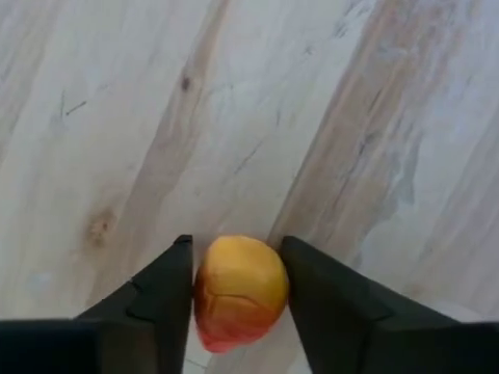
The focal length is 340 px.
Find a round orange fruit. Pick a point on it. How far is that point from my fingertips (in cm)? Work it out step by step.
Where the fingertips would meet: at (235, 249), depth ≈ 11.0 cm
Round orange fruit: at (241, 285), depth ≈ 8.9 cm
Forward = object depth - fingertip depth = 8.9 - 11.0 = -2.1 cm
Right of the fingertips ≈ 0.0 cm
Down from the fingertips ≈ 0.6 cm
Distance = √(forward² + right² + down²) = √((-2.1)² + 0.0² + 0.6²) = 2.2 cm
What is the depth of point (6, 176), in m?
0.12
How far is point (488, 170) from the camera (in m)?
0.10
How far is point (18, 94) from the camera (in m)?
0.12
